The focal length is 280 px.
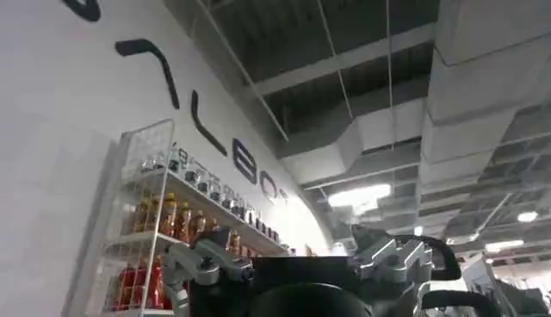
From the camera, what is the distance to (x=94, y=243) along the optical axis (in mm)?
875

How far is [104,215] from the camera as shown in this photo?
3.033ft

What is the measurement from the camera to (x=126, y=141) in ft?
3.593
